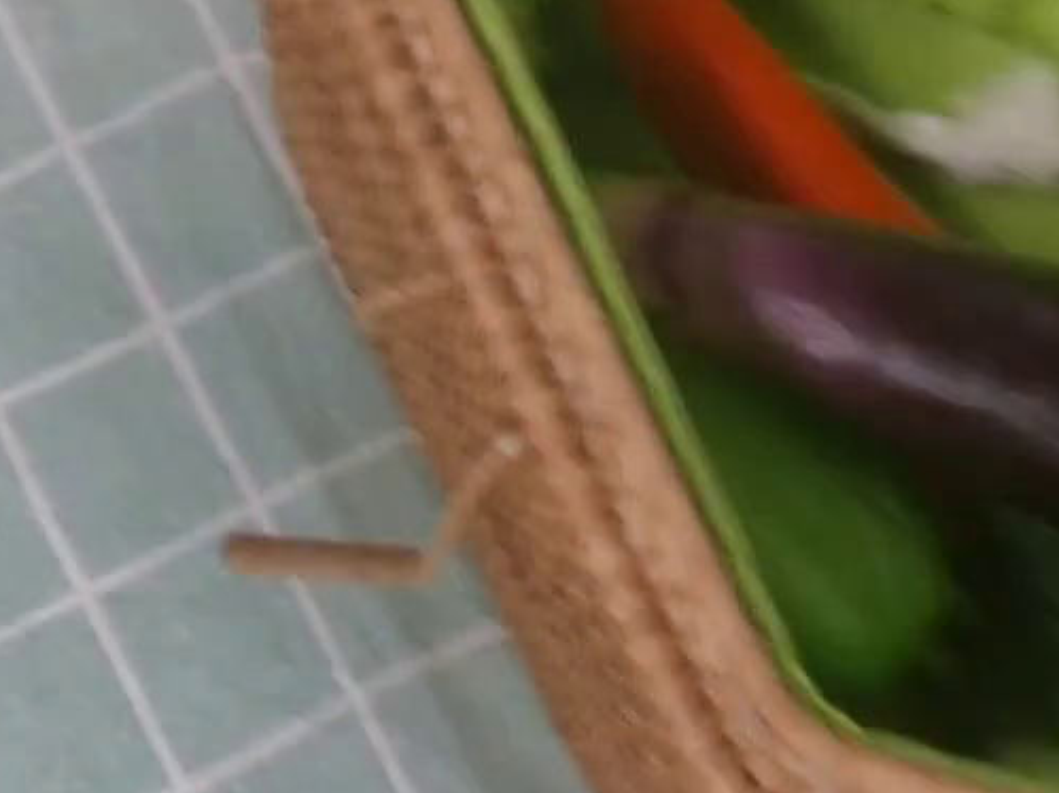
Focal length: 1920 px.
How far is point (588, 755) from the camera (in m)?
0.365
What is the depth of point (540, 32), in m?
0.408
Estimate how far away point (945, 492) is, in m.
0.369
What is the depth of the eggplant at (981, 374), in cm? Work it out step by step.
Physical span ≈ 4.4 cm
Opposite edges: (944, 499), (1016, 262)
Span in pixels = √((1016 − 944)² + (499 − 262)²) = 248 px
Depth = focal length × physical span ÷ span in pixels = 1920 × 4.4 ÷ 248 = 34.1 cm
